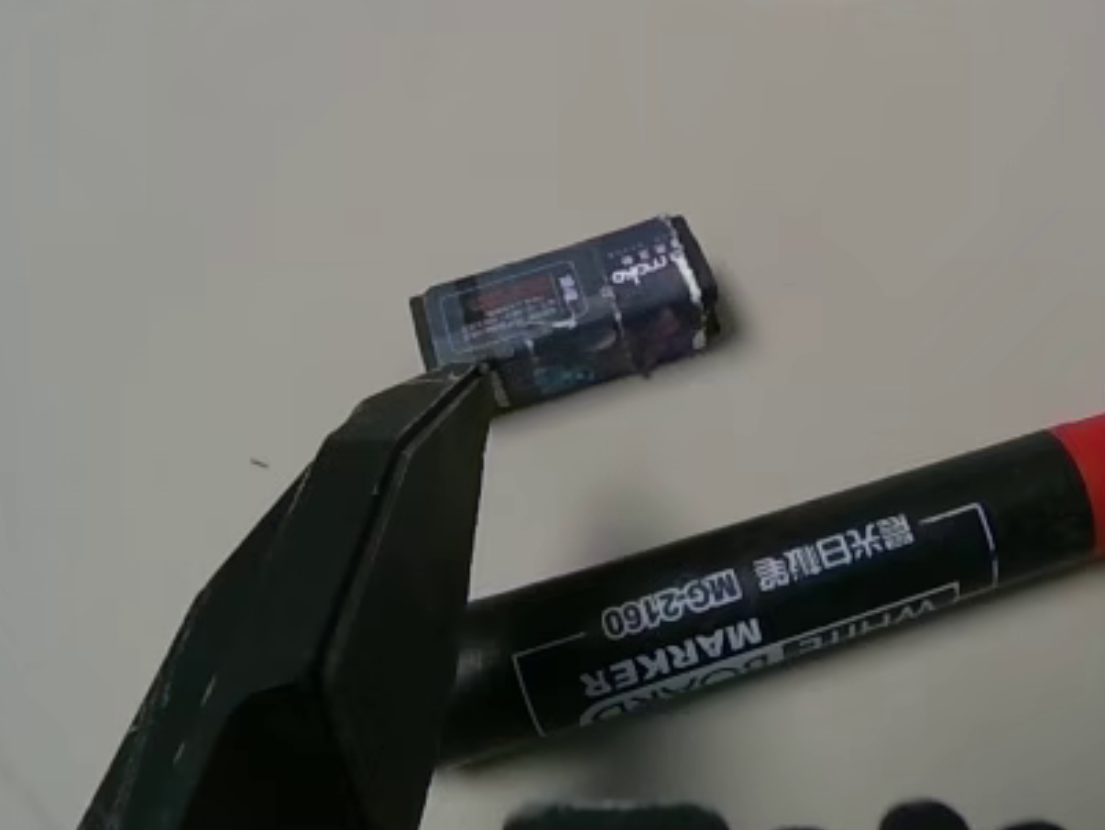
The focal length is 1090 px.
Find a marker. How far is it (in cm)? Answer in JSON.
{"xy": [776, 603], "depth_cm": 13.1}
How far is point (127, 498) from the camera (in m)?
0.155
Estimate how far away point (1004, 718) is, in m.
0.139
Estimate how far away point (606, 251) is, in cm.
15.6
